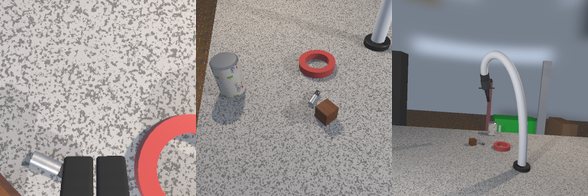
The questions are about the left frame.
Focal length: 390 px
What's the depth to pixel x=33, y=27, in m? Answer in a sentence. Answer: It's about 0.439 m away.
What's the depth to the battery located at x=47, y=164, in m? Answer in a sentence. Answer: It's about 0.416 m away.
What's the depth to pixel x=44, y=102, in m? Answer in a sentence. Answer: It's about 0.434 m away.
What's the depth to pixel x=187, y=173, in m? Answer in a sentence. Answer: It's about 0.443 m away.
